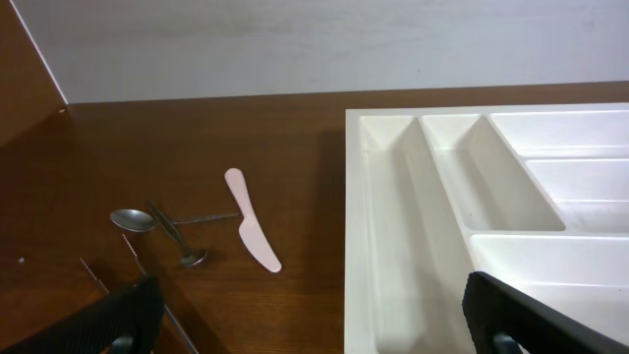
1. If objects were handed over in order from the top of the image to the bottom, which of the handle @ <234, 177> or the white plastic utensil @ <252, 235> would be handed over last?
the white plastic utensil
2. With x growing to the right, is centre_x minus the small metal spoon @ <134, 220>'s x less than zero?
no
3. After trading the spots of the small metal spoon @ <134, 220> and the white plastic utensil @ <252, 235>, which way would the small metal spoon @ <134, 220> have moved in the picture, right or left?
right
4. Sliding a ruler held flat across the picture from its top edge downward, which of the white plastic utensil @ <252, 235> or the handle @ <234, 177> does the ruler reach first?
the handle
